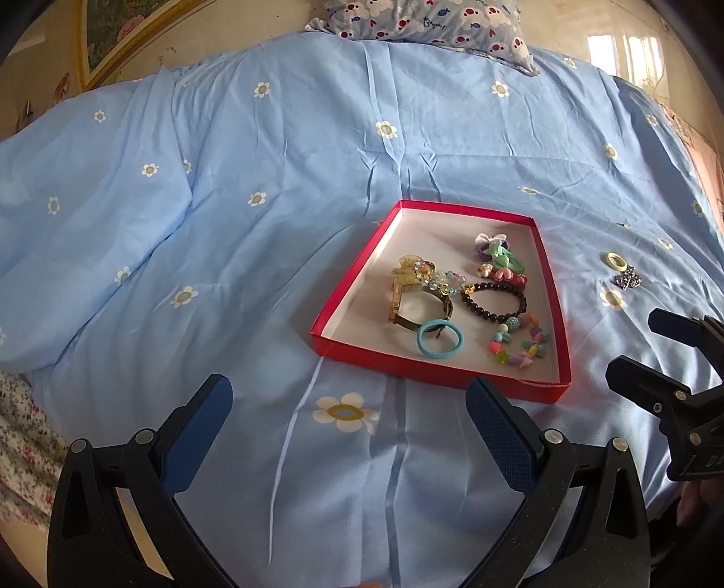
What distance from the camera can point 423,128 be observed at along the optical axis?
1.712 ft

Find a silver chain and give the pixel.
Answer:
[627, 278]

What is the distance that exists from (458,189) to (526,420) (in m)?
0.496

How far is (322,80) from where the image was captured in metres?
0.494

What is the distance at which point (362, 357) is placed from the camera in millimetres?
214

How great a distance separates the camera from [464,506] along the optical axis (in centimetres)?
12.4

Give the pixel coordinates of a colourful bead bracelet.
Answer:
(520, 343)

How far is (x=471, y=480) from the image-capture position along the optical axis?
0.136 m

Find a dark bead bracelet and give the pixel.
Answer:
[492, 294]

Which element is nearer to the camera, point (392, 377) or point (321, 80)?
point (392, 377)

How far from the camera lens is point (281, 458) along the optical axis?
0.160 metres

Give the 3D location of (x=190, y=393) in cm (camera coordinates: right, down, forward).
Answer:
(-16.2, 9.7, 24.0)

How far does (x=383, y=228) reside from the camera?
357mm

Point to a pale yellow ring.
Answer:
(614, 260)

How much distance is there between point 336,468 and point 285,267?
27.7cm

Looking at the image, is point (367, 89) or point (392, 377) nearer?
point (392, 377)

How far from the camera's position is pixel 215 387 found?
0.298ft

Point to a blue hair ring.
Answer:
[440, 344]

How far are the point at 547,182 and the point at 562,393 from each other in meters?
0.499

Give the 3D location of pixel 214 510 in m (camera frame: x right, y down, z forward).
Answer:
(-0.092, 0.146, 0.132)

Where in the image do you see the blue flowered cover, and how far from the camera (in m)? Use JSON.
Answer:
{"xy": [271, 180], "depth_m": 0.595}

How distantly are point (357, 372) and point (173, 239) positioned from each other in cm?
56.9

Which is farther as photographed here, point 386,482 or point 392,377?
point 392,377
